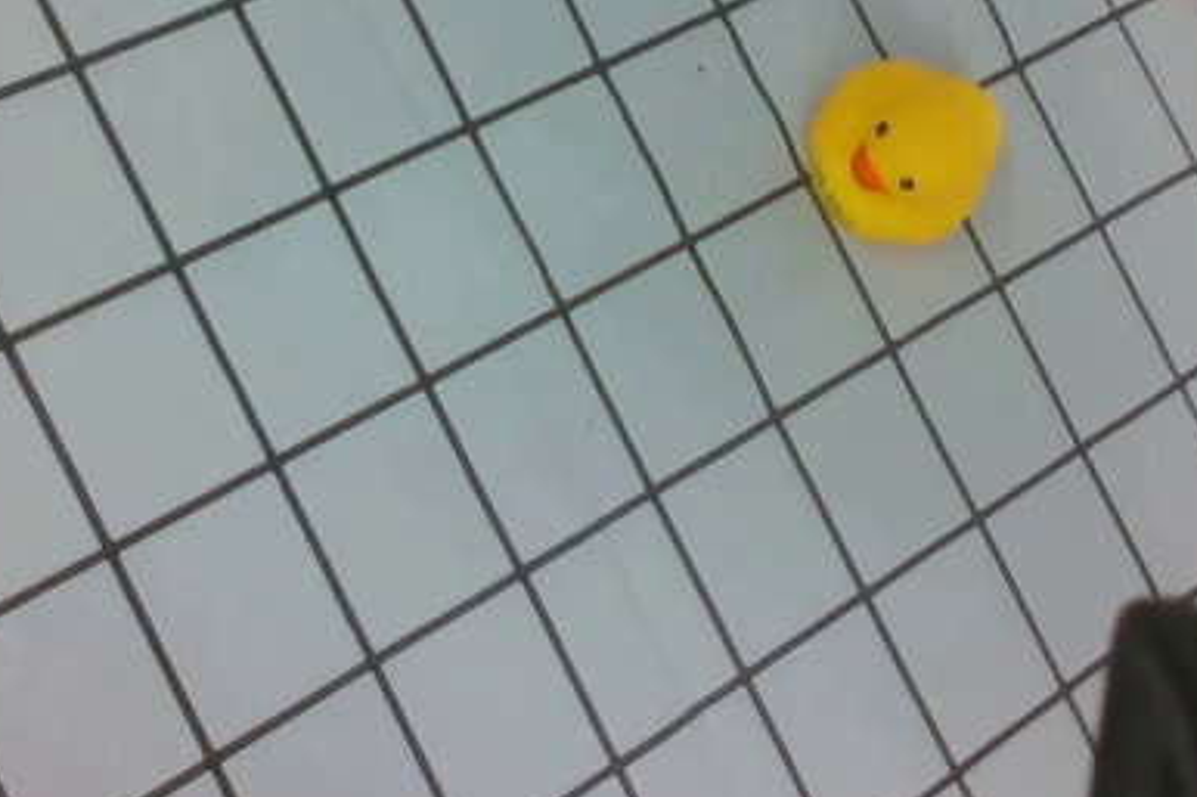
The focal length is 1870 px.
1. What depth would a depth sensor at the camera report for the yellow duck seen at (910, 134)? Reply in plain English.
Estimated at 0.449 m.
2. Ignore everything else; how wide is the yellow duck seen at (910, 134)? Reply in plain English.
About 0.044 m, judging by the image.
